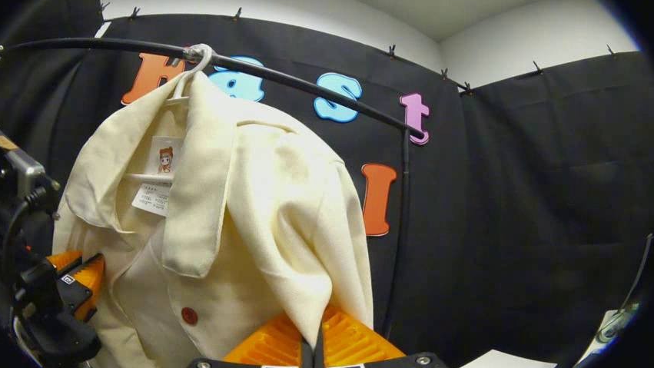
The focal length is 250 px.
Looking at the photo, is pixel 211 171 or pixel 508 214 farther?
pixel 508 214

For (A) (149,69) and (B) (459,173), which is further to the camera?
(B) (459,173)

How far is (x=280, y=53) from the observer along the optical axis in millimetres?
925

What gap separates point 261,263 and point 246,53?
1.058 meters

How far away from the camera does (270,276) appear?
4.30 inches

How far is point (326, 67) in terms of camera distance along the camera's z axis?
99.3cm

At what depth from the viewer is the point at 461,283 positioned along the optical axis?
3.475 ft

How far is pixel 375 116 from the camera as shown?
1.424 feet

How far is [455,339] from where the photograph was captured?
929 mm

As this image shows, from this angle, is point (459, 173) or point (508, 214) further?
point (459, 173)

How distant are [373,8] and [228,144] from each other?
276.5 cm

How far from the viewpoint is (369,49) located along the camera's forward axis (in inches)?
43.97

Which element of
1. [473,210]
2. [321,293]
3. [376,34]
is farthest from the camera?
[376,34]

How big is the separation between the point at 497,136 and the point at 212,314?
57.53 inches

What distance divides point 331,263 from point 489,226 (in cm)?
125.2

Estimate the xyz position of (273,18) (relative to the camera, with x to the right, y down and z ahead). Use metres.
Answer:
(-0.382, -1.469, 1.463)

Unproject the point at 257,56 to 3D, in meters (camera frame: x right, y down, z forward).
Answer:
(-0.285, -0.618, 0.883)

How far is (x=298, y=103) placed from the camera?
0.915 m

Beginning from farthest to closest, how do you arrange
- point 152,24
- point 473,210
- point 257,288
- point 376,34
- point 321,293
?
point 376,34, point 473,210, point 152,24, point 257,288, point 321,293

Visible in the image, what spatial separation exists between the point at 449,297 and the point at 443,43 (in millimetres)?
2857

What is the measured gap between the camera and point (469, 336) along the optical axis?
872mm

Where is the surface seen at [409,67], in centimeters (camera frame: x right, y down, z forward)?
(48.1, -74.6, 119.4)

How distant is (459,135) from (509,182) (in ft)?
1.374
